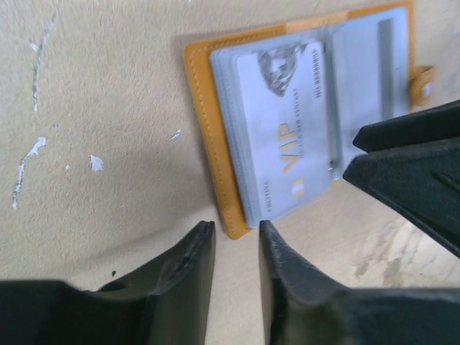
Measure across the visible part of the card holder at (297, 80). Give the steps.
True size ≈ 9.3 cm
Opposite edges: (298, 20), (335, 179)
Apparent size = √((335 - 298)² + (179 - 20)²) = 163 px
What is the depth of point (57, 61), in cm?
11.5
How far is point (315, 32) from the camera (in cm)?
16.3
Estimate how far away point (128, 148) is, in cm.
13.6
